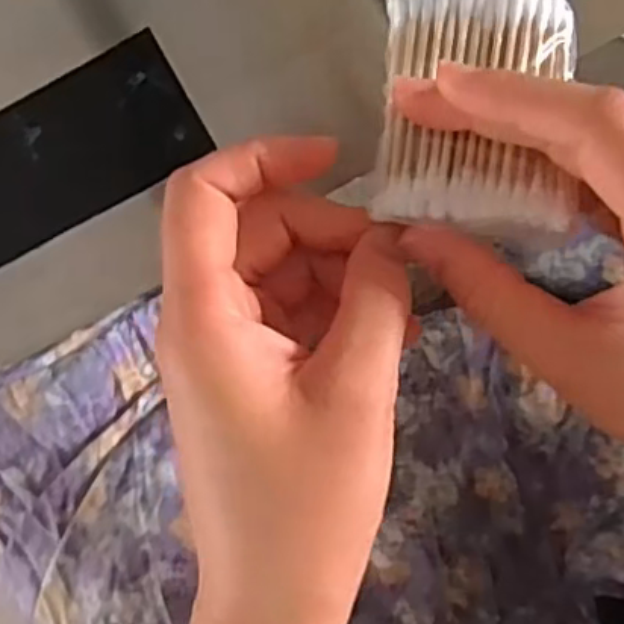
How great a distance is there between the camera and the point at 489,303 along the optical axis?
236mm

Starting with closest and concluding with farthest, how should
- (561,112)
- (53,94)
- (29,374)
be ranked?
(561,112)
(53,94)
(29,374)

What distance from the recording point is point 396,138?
24.5 cm

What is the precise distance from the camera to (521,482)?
1.385ft

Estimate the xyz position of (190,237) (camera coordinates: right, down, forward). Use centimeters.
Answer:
(-3.2, -2.1, 22.7)

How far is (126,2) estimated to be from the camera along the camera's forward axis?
41.5 cm

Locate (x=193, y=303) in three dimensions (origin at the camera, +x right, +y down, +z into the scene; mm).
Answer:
(-30, -3, 221)

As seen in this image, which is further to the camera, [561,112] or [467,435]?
[467,435]

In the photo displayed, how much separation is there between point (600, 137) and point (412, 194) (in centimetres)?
5.7

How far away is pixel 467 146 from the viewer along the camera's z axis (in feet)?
0.787

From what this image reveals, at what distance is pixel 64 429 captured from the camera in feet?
1.298

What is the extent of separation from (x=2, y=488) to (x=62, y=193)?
135 mm

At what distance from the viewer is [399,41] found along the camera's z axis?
247 mm

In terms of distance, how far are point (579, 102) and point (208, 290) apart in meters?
0.105

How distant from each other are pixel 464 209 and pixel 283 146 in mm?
54

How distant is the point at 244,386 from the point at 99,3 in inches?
10.73

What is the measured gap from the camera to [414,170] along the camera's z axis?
0.796ft

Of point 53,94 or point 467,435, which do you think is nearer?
point 53,94

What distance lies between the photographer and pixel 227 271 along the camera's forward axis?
22.8 cm

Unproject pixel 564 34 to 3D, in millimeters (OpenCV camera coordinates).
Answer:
(76, -84, 244)

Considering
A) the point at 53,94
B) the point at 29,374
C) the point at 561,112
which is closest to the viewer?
the point at 561,112

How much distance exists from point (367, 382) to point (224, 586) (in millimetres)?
64
